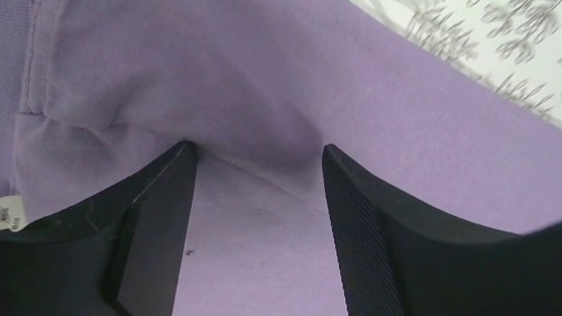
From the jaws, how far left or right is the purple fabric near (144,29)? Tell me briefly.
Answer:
About 1.5 inches left, I think.
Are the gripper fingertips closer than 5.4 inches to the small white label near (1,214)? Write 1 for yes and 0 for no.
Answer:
1
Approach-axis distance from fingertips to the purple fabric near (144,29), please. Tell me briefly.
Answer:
Roughly 0.9 inches.
